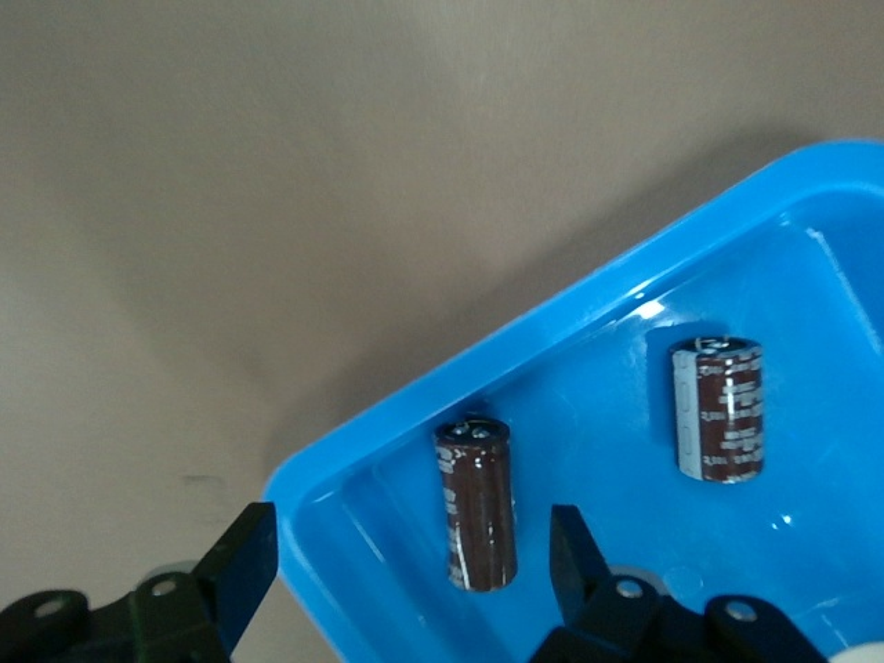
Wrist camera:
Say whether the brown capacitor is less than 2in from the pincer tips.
Yes

